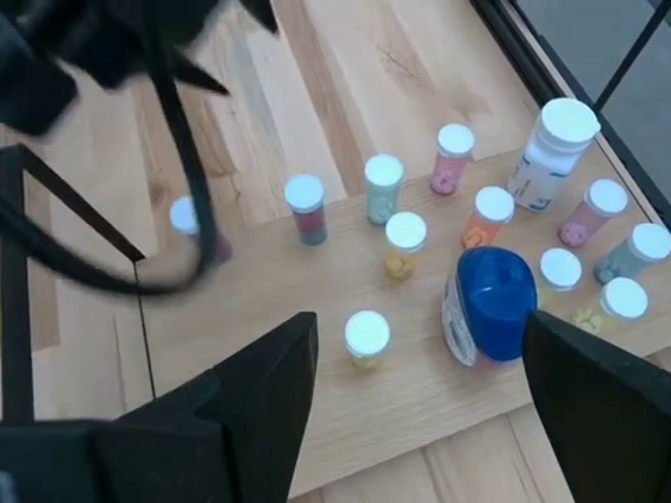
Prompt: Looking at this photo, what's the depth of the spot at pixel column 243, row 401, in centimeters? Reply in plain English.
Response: The camera is separated from the spot at pixel column 243, row 401 by 6.7 cm.

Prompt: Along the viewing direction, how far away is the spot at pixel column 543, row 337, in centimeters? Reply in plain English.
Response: The scene depth at the spot at pixel column 543, row 337 is 9.2 cm.

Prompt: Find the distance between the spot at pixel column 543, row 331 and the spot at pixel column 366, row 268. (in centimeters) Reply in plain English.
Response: The spot at pixel column 543, row 331 and the spot at pixel column 366, row 268 are 25.9 cm apart.

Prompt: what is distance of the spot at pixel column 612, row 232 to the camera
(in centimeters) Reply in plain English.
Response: The image puts the spot at pixel column 612, row 232 at a depth of 35.0 cm.

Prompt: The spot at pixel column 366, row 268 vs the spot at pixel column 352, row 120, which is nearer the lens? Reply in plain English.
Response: Looking at the spot at pixel column 366, row 268 and the spot at pixel column 352, row 120, what sits nearer the lens is the spot at pixel column 366, row 268.

